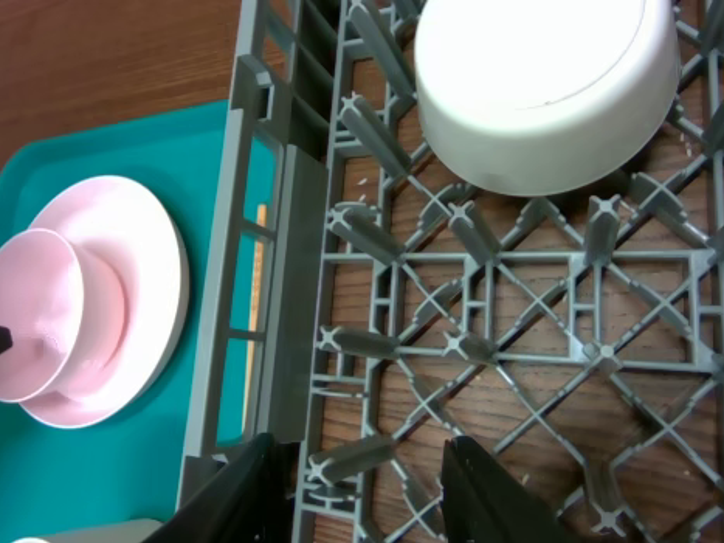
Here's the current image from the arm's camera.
Reading the photo left to right like a line of English text, do you come to the bowl at (50, 293) before or after the photo's centre? Return JSON.
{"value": "before"}
A card covers exactly one half of the image, right or left. Which half must it be if the bowl at (50, 293) is showing? Return JSON.
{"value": "right"}
If you guide a person sharing the camera's view toward the pink plate at (106, 214) by clock directions, with 12 straight ahead, is it closer to 3 o'clock or 9 o'clock? Return JSON.
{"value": "9 o'clock"}
